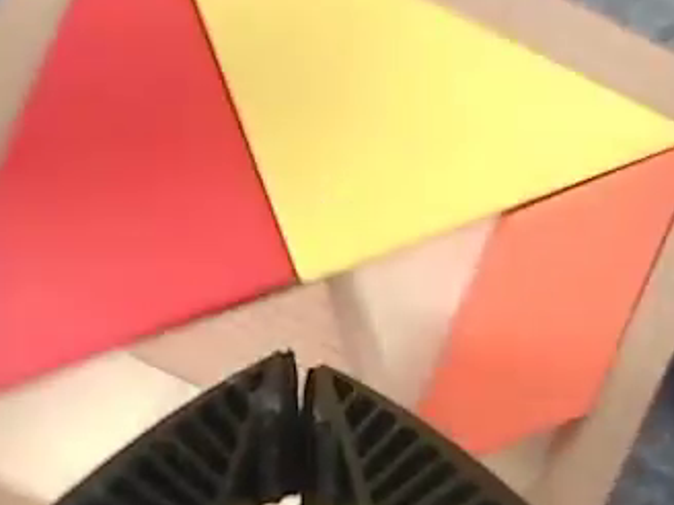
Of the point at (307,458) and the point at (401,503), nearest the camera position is the point at (401,503).
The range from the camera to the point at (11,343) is 6in.
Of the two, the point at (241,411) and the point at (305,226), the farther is the point at (305,226).
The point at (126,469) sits 4in from the camera.
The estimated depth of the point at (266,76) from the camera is 6in.
